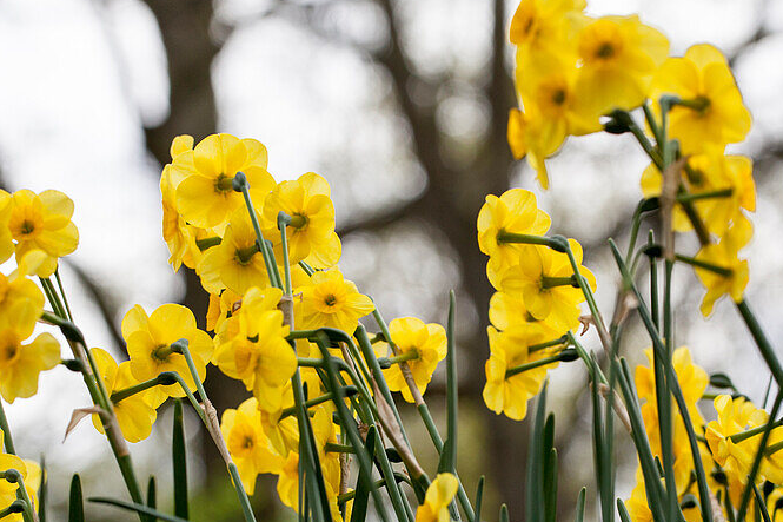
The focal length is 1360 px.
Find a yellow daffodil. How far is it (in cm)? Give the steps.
Pixel: (702, 100)
Endpoints: (687, 51), (721, 151)
Span in pixels = sqrt((721 - 687)^2 + (151 - 51)^2) = 106 px
Real span: about 3.6 cm
Depth = focal length * real span / span in pixels = 1360 * 3.6 / 106 = 46.2 cm
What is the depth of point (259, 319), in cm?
52.0
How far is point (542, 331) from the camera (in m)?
0.584
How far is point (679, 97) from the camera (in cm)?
46.2
